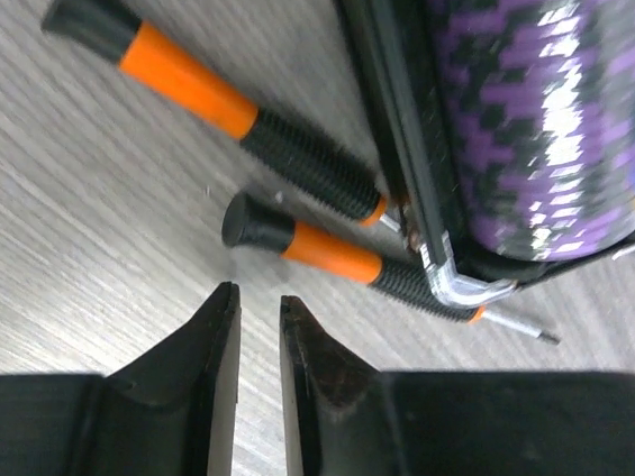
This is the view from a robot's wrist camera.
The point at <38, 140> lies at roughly 11.5cm from the camera.
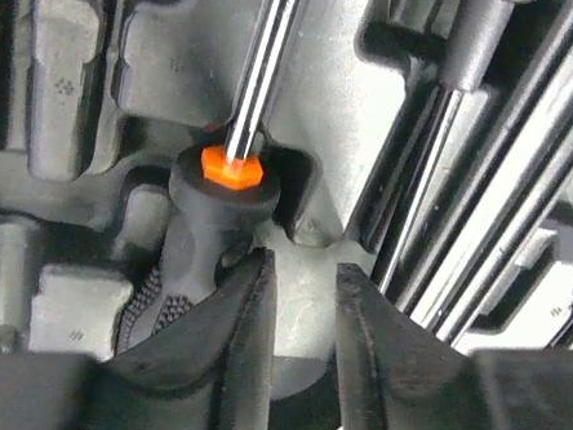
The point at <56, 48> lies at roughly 10.3cm from the camera.
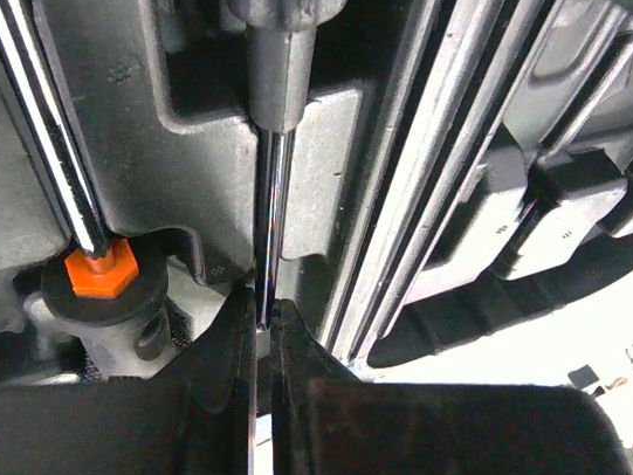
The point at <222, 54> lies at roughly 8.5cm from the camera.
